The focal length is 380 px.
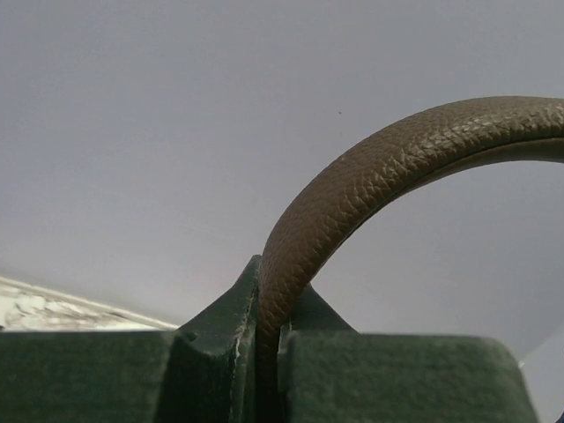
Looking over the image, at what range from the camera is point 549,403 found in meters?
0.733

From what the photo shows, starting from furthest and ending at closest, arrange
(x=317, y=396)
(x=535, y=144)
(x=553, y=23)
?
(x=553, y=23) > (x=535, y=144) > (x=317, y=396)

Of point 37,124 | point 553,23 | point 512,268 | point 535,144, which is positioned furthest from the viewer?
point 512,268

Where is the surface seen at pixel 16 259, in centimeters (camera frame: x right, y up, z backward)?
(-45.6, -8.3, -66.5)

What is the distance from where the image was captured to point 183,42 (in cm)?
48.9

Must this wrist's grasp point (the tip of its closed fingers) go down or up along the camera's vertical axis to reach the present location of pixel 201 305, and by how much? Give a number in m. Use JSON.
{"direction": "down", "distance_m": 0.155}

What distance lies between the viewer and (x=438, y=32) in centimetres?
47.3

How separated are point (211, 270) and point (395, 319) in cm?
36.6

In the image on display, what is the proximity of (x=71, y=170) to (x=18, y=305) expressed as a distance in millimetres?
257

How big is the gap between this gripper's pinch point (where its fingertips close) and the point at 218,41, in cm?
41.9

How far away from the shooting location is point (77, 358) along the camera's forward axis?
3.3 centimetres

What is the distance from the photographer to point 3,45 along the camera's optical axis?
0.495 meters

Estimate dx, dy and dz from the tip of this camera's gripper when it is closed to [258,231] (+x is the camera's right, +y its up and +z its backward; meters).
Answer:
(-0.036, -0.012, -0.483)

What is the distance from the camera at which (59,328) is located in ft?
2.087

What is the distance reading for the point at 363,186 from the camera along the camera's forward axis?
82 mm

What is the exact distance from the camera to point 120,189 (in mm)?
596

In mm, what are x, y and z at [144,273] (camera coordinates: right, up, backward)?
(-241, -110, -679)

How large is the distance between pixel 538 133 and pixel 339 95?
0.458 meters

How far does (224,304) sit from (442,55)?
0.505m

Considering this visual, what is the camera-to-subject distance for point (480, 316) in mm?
732

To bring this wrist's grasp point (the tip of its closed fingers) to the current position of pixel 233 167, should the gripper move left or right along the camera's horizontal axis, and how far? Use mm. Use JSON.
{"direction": "left", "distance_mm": 70}

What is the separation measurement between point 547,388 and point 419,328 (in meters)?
0.298

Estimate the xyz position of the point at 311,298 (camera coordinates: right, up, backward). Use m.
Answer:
(0.008, -0.022, -0.097)

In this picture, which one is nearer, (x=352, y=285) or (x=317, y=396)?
(x=317, y=396)

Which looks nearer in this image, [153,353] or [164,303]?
[153,353]

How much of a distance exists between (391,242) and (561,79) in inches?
13.12

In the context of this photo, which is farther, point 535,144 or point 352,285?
point 352,285
